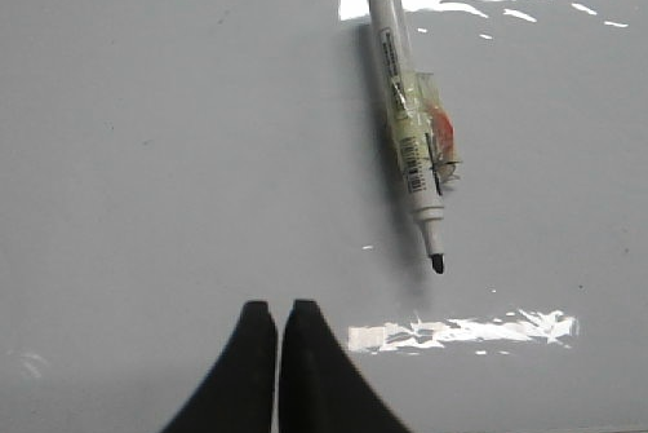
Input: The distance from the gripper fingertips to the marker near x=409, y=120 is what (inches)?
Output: 7.1
